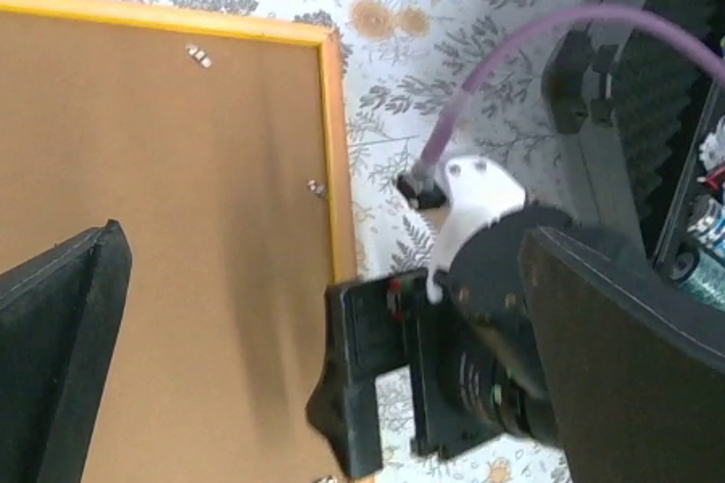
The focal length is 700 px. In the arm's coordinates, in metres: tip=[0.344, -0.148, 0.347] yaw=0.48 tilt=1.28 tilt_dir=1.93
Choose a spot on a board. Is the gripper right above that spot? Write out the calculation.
Board: pixel (37, 115)
Going straight down, the gripper lands at: (135, 361)
Error right in the picture: about -0.081 m
Error up in the picture: about 0.157 m
Picture right, in the arm's axes = (cos(yaw), sin(yaw)) = (cos(0.48), sin(0.48)) = (0.887, 0.462)
Picture up, in the arm's axes = (-sin(yaw), cos(yaw)) = (-0.462, 0.887)
Move = error right * picture right + error up * picture up = -0.081 * (0.887, 0.462) + 0.157 * (-0.462, 0.887) = (-0.144, 0.102) m
New position = tip + move = (0.344, -0.148) + (-0.144, 0.102) = (0.200, -0.046) m
Length of the move = sqrt((-0.144)^2 + 0.102^2) = 0.176 m
Lined up (within 0.02 m)? 0.176 >= 0.02, so no
